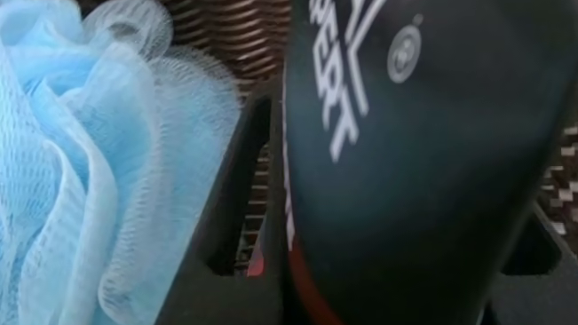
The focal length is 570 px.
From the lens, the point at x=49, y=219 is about 5.0 inches away.
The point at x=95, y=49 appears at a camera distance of 5.6 inches.
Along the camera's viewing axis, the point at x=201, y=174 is 5.9 inches out.
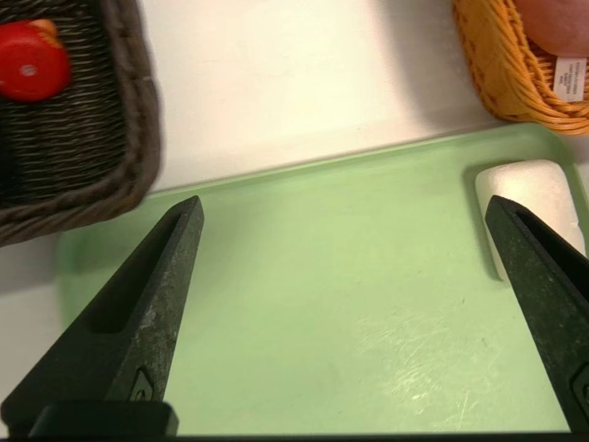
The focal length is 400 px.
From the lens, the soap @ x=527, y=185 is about 10.8 inches away.
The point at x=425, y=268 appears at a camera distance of 11.3 inches.
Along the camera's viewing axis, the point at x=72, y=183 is 10.6 inches out.
